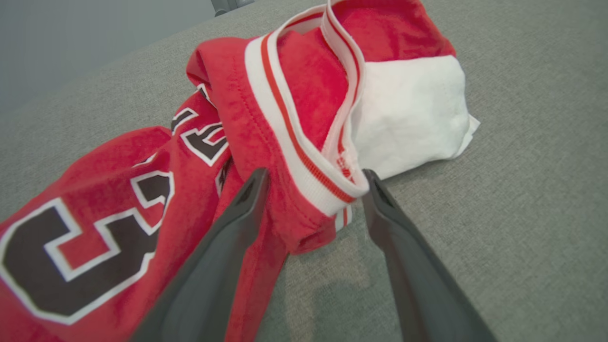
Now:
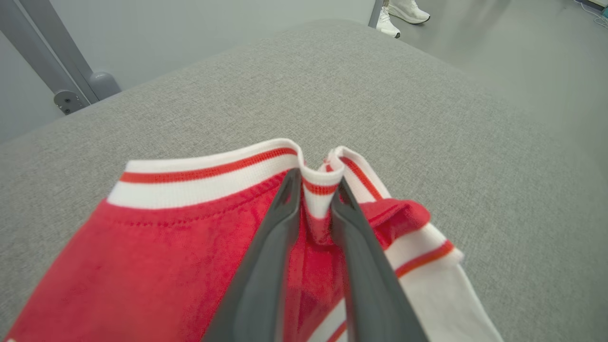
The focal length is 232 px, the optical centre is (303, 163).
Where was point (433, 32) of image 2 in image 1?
out of view
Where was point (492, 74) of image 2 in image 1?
out of view
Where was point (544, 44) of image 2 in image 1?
out of view
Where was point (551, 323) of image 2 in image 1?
out of view
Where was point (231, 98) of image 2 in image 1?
out of view
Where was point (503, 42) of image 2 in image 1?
out of view
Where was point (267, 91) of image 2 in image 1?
out of view
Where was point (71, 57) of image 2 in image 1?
out of view
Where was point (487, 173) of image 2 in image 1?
out of view
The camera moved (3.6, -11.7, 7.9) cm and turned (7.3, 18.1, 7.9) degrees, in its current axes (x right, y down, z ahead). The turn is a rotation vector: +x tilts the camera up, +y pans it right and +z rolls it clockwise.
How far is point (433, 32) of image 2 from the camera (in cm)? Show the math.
In image 1: out of view, so can't triangulate
Depth by eye ≈ 138.1 cm
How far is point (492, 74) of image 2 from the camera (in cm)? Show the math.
In image 1: out of view, so can't triangulate
Depth by eye ≈ 116.3 cm
